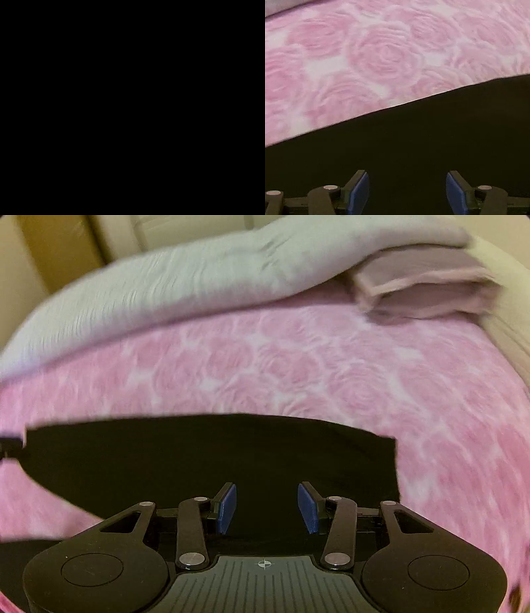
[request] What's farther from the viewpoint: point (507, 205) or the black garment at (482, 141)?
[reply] the black garment at (482, 141)
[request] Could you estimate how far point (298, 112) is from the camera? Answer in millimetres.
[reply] 380 mm
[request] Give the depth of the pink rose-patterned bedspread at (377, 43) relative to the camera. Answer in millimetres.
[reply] 464 mm
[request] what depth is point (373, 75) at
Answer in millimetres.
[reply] 428 mm
